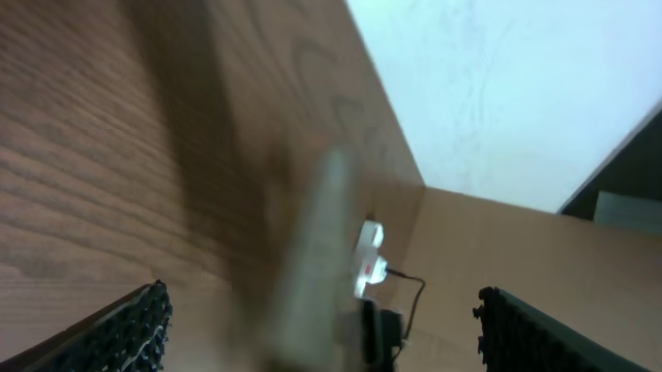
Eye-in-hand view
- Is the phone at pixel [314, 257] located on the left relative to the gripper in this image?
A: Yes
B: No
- A
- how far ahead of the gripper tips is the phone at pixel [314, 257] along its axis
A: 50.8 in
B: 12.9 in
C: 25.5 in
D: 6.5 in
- B
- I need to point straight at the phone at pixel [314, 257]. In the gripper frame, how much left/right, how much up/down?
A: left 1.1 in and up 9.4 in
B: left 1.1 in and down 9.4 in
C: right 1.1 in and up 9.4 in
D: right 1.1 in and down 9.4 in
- B
